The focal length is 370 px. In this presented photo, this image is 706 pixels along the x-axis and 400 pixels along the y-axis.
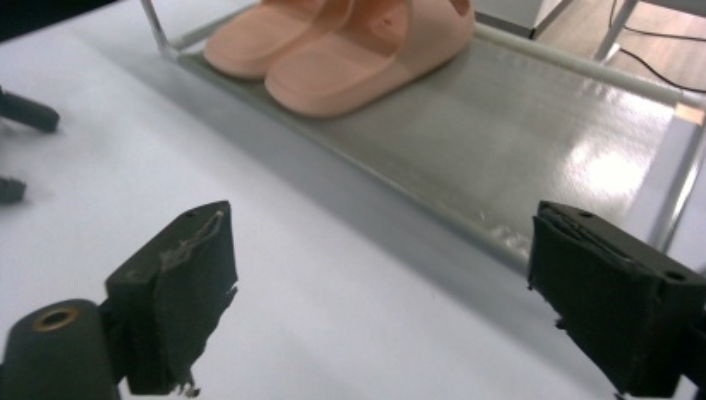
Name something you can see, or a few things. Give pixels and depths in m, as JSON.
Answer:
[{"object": "pink slides", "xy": [347, 40], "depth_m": 0.363}]

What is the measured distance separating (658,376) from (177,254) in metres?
0.089

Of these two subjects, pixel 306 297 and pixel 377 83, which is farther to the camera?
pixel 377 83

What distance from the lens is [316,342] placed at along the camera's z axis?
0.217m

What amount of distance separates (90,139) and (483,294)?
0.347 meters

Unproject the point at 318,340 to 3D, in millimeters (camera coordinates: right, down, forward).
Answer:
(-20, 82, 217)

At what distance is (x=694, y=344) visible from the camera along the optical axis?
62mm

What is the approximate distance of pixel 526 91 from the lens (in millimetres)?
357

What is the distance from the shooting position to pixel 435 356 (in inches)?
8.32

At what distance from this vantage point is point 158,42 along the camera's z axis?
40.0 centimetres

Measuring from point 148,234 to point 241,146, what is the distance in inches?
4.00

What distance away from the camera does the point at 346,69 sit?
1.092 ft

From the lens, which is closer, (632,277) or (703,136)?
(632,277)

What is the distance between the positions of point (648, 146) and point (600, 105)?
0.187 feet

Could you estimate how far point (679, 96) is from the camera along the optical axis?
0.348m

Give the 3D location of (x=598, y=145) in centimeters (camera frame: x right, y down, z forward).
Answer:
(20.5, -4.6, 31.1)

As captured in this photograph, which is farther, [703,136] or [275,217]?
[703,136]

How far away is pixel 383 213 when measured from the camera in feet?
0.896
